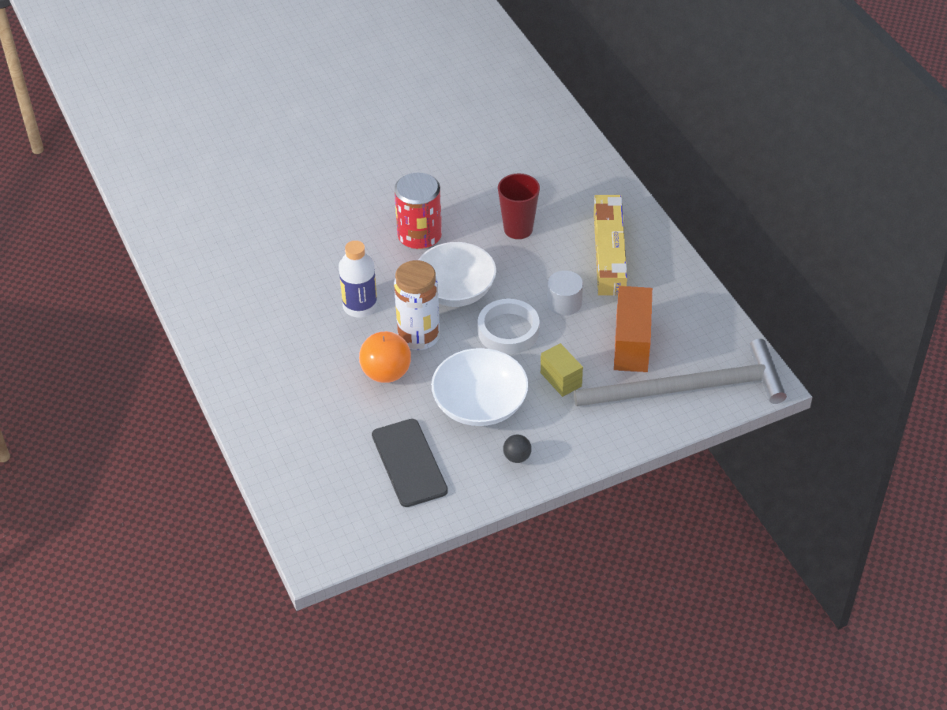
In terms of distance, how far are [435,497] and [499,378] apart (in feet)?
0.789

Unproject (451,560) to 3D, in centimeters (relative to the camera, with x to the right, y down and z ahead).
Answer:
(-4.4, 40.3, 323.5)

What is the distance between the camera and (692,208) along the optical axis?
3093 millimetres

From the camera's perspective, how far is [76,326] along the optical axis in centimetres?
365.9

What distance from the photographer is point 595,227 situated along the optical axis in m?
2.717

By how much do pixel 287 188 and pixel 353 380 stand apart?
0.454 m

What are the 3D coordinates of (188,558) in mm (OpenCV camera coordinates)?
(-561, 401, 3245)

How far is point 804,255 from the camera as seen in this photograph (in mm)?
2753

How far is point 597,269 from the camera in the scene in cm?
264.8

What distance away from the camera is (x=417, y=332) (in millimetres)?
2533

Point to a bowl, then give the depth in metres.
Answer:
(479,386), 2.514 metres

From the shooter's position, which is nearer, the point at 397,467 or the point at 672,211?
the point at 397,467

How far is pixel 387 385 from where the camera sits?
2.524 m

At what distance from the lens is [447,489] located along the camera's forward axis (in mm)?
2383

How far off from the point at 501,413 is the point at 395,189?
43.1 cm

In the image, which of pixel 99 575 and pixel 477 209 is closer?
pixel 477 209

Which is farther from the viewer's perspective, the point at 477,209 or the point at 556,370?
the point at 477,209

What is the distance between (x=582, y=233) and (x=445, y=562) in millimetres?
819
